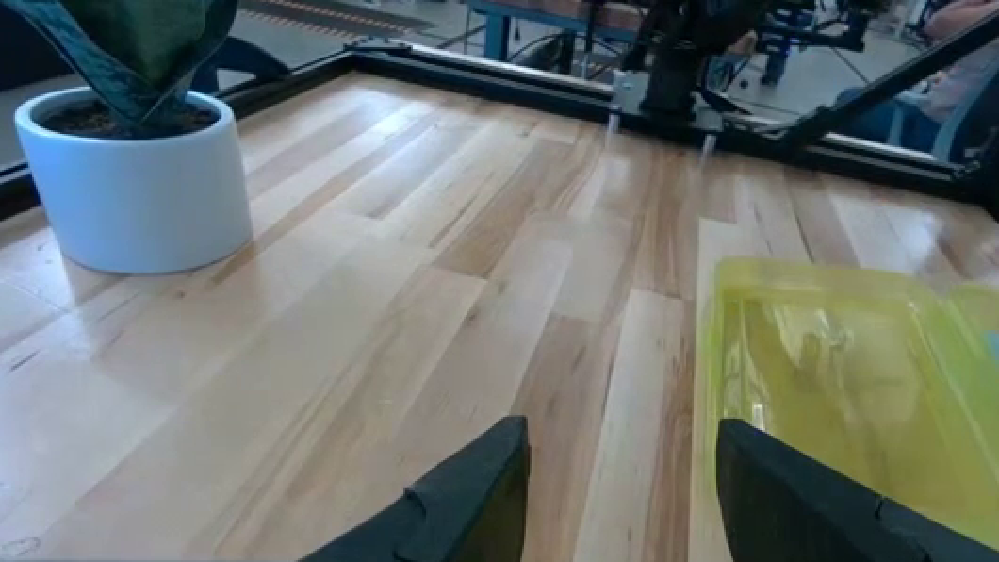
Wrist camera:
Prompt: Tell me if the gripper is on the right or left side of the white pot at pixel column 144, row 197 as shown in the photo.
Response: right

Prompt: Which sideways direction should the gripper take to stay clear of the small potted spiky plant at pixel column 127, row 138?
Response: right

